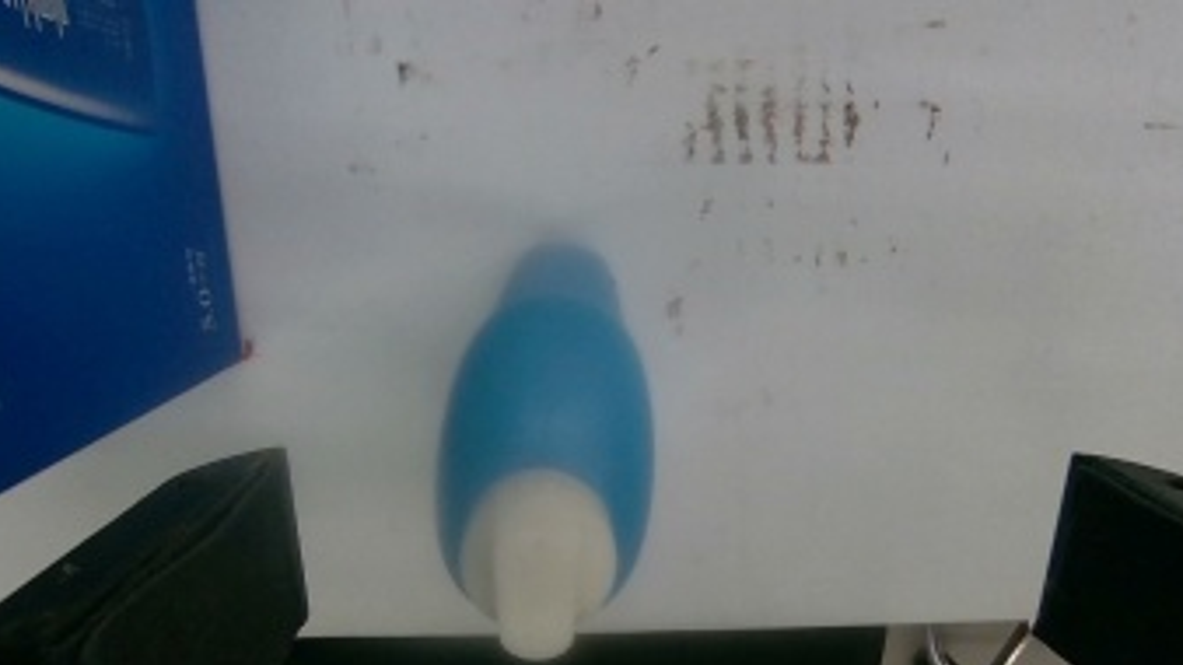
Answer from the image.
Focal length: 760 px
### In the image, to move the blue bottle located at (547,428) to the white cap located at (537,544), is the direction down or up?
down

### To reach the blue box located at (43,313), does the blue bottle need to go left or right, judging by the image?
left

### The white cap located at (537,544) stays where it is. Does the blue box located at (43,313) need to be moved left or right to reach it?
right

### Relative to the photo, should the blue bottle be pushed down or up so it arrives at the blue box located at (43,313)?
up

